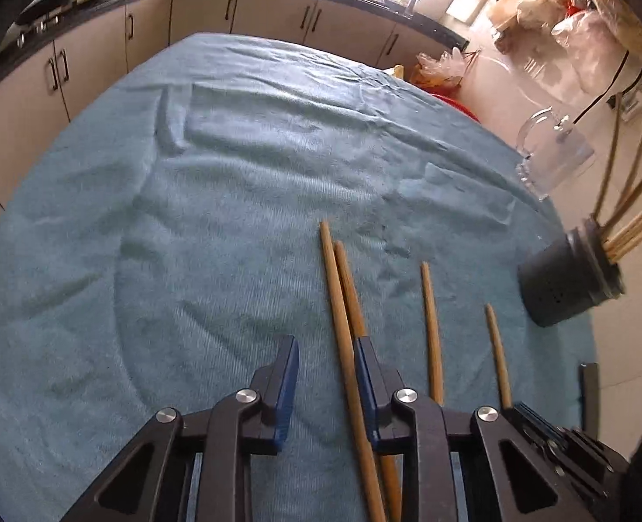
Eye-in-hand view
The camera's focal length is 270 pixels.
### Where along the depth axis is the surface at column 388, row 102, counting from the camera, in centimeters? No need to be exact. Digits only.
29

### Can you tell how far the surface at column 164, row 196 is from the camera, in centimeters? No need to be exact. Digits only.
14

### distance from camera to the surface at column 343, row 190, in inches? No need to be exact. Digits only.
7

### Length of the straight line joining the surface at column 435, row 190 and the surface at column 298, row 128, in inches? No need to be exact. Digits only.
5

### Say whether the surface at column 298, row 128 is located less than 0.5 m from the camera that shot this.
Yes.

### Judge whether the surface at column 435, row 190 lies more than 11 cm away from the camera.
Yes.

